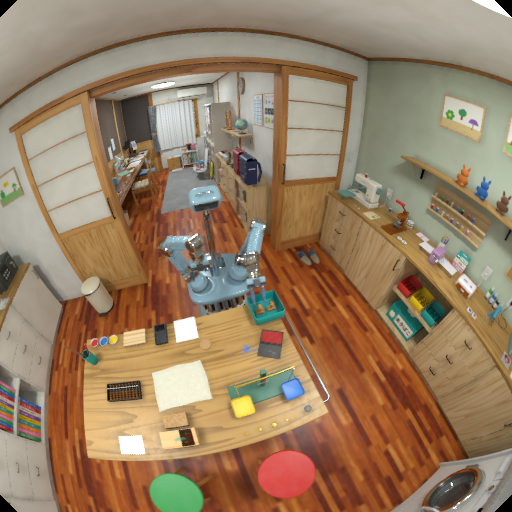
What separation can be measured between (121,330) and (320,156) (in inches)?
106.24

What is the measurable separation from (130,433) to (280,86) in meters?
2.494

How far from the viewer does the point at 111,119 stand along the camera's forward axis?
324.4 centimetres

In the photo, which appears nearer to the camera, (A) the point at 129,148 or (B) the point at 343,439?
(B) the point at 343,439

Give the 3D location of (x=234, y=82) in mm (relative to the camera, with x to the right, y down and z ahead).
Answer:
(-376, -3031, 2800)

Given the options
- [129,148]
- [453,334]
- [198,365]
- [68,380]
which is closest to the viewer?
[198,365]

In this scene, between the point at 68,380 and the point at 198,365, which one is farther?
the point at 68,380

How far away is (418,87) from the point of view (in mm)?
1023

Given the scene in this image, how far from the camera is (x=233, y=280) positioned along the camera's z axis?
1589mm

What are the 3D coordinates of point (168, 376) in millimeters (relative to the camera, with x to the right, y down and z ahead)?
(-410, 564, 818)

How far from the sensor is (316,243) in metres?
2.730

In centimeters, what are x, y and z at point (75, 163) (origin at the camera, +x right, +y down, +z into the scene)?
(-149.4, -76.6, 117.2)

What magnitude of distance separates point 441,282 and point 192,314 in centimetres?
215.0

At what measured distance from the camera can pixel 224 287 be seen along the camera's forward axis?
1.598 meters

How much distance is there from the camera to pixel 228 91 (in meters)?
3.246

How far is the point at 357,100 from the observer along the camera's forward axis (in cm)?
164.9

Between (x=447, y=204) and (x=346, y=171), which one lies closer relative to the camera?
(x=447, y=204)

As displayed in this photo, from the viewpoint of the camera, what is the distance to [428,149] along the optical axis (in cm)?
123.7

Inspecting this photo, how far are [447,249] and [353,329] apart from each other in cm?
116.3

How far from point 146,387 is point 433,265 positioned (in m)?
2.029

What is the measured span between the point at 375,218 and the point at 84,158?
2.598m

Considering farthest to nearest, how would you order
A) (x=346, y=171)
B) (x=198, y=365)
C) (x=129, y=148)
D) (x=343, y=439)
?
(x=129, y=148)
(x=346, y=171)
(x=343, y=439)
(x=198, y=365)

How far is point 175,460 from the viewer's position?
910 mm
